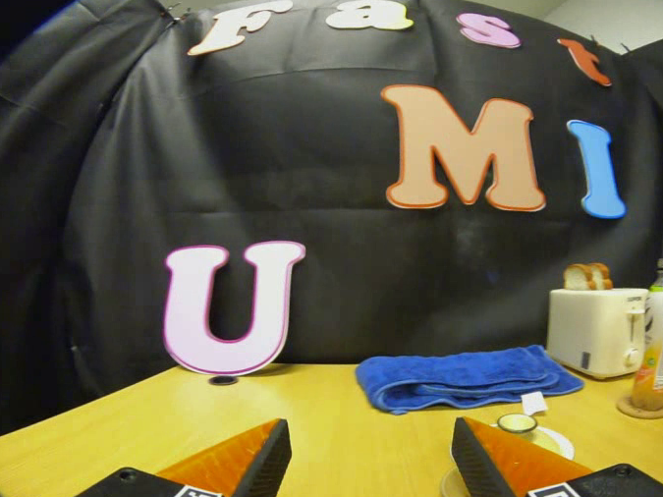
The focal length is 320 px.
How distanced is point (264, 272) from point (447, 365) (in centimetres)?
41.7

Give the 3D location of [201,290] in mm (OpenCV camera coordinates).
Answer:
(-287, 95, 644)

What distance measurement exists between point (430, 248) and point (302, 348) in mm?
361

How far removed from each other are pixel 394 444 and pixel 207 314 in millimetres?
498

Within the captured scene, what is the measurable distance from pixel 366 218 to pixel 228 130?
0.417m

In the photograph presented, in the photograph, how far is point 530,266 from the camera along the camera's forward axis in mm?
589

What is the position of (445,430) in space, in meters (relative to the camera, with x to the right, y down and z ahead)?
(0.125, 0.232, 0.281)

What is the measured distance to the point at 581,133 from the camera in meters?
0.580

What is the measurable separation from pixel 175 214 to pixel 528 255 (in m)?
0.819

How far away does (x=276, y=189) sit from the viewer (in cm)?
66.4

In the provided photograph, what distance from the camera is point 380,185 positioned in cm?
62.7

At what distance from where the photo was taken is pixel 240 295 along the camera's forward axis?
2.180 ft

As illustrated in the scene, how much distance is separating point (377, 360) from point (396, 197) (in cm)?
34.6

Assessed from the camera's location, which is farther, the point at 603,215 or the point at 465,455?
the point at 603,215

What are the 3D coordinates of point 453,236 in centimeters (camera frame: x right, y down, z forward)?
(24.6, -3.3, 60.6)

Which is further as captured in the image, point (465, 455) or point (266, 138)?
point (266, 138)

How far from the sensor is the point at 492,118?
0.587m

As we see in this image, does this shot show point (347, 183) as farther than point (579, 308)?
Yes

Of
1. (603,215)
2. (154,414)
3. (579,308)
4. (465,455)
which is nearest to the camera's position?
(465,455)

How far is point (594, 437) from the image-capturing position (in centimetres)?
18.0

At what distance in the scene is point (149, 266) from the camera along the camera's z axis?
65.8 centimetres

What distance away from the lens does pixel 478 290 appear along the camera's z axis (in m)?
0.602

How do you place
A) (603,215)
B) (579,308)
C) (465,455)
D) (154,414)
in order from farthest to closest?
(603,215), (579,308), (154,414), (465,455)
